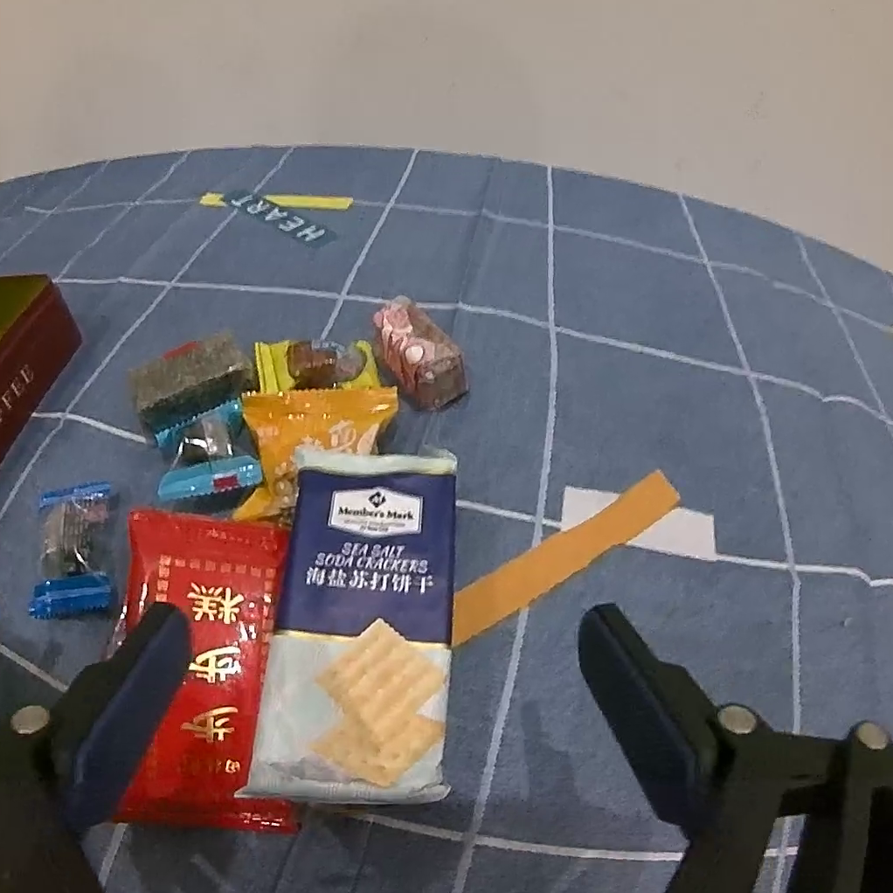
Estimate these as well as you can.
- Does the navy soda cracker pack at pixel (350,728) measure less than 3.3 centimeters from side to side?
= No.
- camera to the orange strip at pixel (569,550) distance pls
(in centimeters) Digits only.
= 20.4
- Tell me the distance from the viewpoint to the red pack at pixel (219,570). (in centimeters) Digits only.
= 17.3
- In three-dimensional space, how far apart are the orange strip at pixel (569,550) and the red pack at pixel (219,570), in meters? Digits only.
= 0.133
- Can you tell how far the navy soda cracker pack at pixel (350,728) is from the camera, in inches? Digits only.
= 5.3
